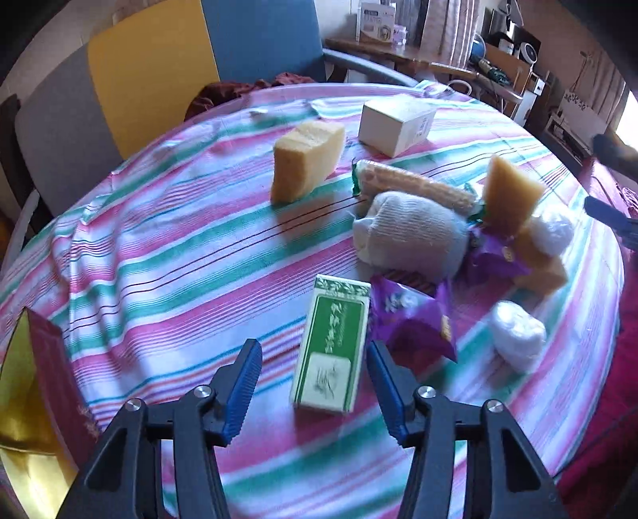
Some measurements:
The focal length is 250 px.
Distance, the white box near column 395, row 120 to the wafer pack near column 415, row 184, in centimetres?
Roughly 10.2 centimetres.
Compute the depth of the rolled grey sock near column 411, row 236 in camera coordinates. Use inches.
Roughly 5.6 inches.
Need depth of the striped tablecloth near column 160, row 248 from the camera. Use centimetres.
Roughly 17.8 centimetres.
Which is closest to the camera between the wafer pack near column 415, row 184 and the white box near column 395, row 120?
The wafer pack.
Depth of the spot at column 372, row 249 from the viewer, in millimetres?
Roughly 150 millimetres.
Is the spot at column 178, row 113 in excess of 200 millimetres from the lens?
Yes.
